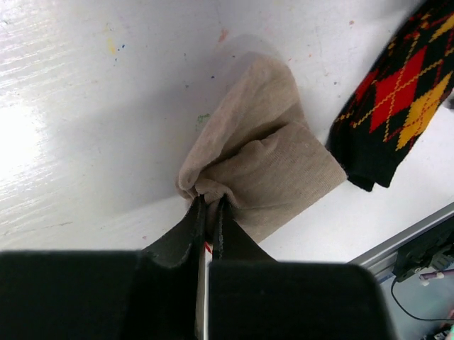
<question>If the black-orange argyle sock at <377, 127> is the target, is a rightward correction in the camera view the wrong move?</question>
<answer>No.</answer>
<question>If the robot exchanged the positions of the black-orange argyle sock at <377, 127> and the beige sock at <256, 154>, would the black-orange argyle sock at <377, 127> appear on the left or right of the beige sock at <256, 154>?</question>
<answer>Left.</answer>
